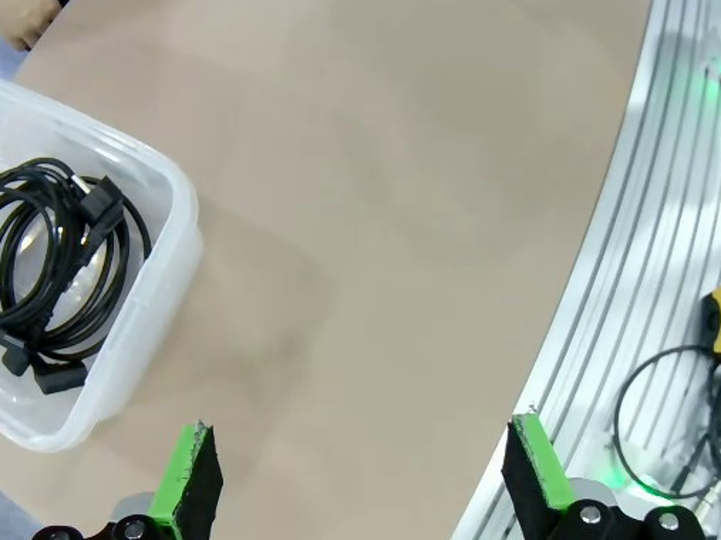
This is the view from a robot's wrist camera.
Prompt: Looking at this photo, is the spot at pixel [690, 103] farther from the camera than the spot at pixel [192, 337]?
Response: Yes.

Prompt: Could you figure out which of the spot at pixel [653, 10] and the spot at pixel [361, 537] is farther away?
Response: spot at pixel [653, 10]

Prompt: The spot at pixel [361, 537] is how far from the spot at pixel [653, 10]? [meters] Just the number.
Response: 0.835

Prompt: Give the depth of the spot at pixel [296, 489] relative to the camera. [meters] Just the number.
Response: 0.371

Prompt: How far is the spot at pixel [192, 337] to the spot at pixel [687, 493]? [meters] Just the number.
Response: 0.537

Prompt: Distance of the spot at pixel [687, 493] from the lens? [meters] Just the number.
Response: 0.452

Prompt: In three-dimensional space, how far apart are the spot at pixel [464, 114] and the spot at pixel [296, 489]? [meters] Just the number.
Response: 0.346

